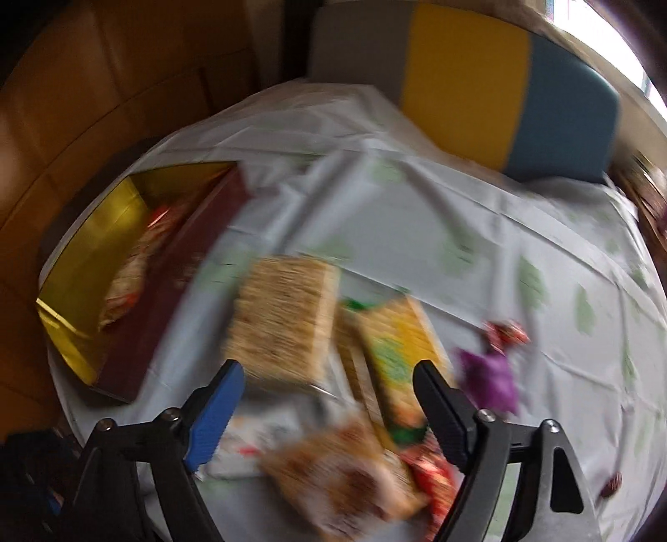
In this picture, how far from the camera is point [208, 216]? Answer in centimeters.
22.4

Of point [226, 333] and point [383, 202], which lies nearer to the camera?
point [226, 333]

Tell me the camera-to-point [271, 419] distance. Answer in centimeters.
16.0

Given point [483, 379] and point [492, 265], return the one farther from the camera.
point [492, 265]

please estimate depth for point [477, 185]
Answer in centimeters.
28.8

